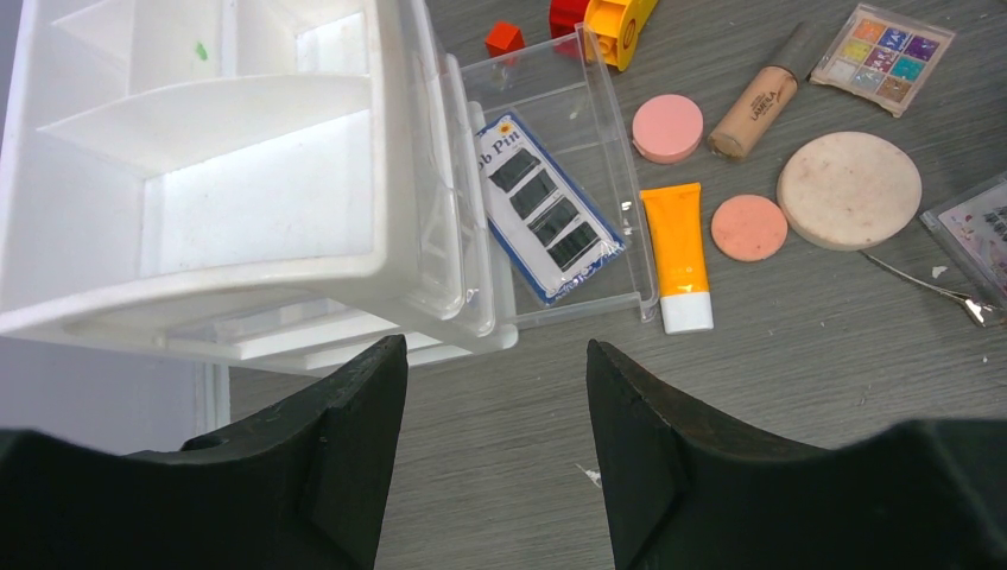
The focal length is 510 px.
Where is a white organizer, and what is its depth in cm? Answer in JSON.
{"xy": [242, 219], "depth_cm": 25.9}
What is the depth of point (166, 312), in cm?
22.1
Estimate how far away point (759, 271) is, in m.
0.38
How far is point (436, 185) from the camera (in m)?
0.29
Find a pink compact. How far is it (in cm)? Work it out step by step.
Location: (669, 115)
Edge pixels: (668, 95), (668, 163)
Span in pixels = 163 - 95 = 68 px
Physical span ≈ 5.8 cm
Distance = focal length · physical span / span in pixels = 510 · 5.8 / 68 = 43.5 cm
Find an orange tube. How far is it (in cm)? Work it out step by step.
Location: (669, 202)
Edge pixels: (670, 187), (687, 331)
Span in pixels = √((687 - 670)² + (331 - 187)²) = 145 px
Physical span ≈ 11.5 cm
Distance = focal length · physical span / span in pixels = 510 · 11.5 / 145 = 40.4 cm
